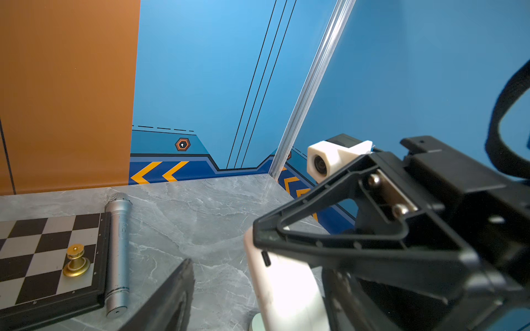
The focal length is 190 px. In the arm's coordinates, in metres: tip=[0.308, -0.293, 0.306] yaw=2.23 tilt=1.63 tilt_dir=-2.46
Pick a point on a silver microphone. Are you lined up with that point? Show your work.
Silver microphone: pixel (117, 251)
Where the gripper would land, going straight down: (256, 269)
Gap right in the image ≈ -0.164 m
Gap up in the image ≈ 0.179 m
Image right, in the arm's axes = (cos(yaw), sin(yaw)) = (cos(2.23), sin(2.23)) = (-0.612, 0.790)
Image up, in the arm's axes = (-sin(yaw), cos(yaw)) = (-0.790, -0.612)
Move = gap right × image right + gap up × image up = -0.164 × (-0.612, 0.790) + 0.179 × (-0.790, -0.612) = (-0.041, -0.239) m
Target = tip + move = (0.308, -0.293) + (-0.041, -0.239) = (0.267, -0.532) m
Length of the move = √((-0.041)² + (-0.239)²) = 0.242 m
Lined up (within 0.02 m)? 0.242 ≥ 0.02, so no
